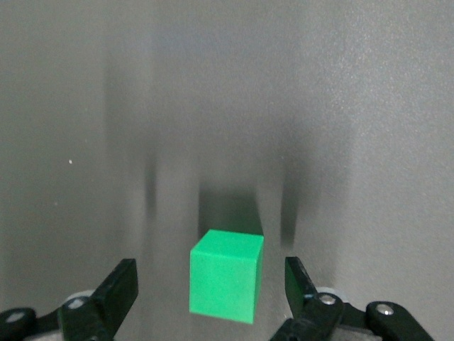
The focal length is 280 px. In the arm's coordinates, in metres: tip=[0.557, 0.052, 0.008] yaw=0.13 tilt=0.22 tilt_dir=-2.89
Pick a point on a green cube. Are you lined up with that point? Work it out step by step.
Green cube: pixel (225, 275)
Where the gripper would land: (211, 277)
Offset right in the image ≈ 0.014 m
Offset up in the image ≈ 0.013 m
Image right, in the arm's axes = (cos(yaw), sin(yaw)) = (cos(0.13), sin(0.13)) = (0.992, 0.130)
Image up, in the arm's axes = (-sin(yaw), cos(yaw)) = (-0.130, 0.992)
Move = offset right × image right + offset up × image up = 0.014 × (0.992, 0.130) + 0.013 × (-0.130, 0.992) = (0.012, 0.015) m
New position = tip + move = (0.557, 0.052) + (0.012, 0.015) = (0.569, 0.067) m
Distance to move = √(0.012² + 0.015²) = 0.019 m
Lined up (within 0.02 m)? 0.019 < 0.02, so yes
